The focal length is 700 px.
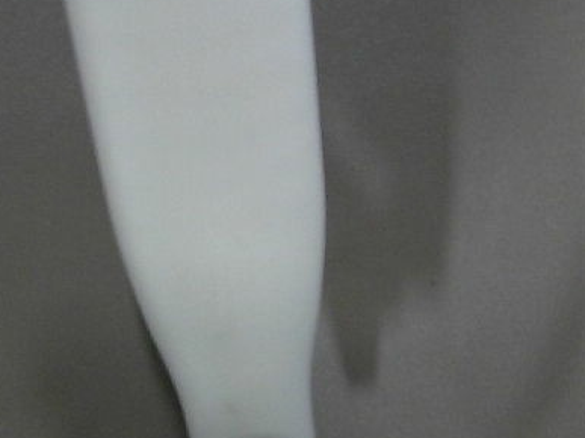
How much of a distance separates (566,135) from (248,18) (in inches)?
3.88

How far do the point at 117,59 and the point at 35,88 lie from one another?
0.042 metres

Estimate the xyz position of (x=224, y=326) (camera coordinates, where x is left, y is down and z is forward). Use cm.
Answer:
(1.4, 2.3, 14.7)

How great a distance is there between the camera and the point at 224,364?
5.90 inches

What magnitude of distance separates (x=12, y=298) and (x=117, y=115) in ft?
0.233

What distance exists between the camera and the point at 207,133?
0.442ft

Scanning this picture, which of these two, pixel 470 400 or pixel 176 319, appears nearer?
pixel 176 319

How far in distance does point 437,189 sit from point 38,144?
4.05 inches

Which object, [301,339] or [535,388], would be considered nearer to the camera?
[301,339]

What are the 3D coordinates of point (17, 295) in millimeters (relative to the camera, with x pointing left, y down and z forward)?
(72, 20, 179)

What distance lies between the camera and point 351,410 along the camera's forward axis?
0.204 meters

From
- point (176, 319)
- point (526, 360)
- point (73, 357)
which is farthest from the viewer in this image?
point (526, 360)

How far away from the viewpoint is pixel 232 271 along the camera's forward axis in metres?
0.143

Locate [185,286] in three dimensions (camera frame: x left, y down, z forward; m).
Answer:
(0.022, 0.014, 0.145)

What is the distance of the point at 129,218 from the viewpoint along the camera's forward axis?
0.470ft

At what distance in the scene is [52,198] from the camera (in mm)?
172

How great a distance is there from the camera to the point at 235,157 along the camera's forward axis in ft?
0.448

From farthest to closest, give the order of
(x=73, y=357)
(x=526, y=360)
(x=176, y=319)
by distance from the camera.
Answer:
(x=526, y=360) > (x=73, y=357) > (x=176, y=319)

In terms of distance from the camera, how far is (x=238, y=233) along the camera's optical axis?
141 millimetres

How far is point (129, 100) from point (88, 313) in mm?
73

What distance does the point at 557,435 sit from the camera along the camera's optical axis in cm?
21.7

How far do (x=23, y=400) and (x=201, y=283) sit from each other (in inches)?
3.16

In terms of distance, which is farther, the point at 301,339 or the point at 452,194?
the point at 452,194
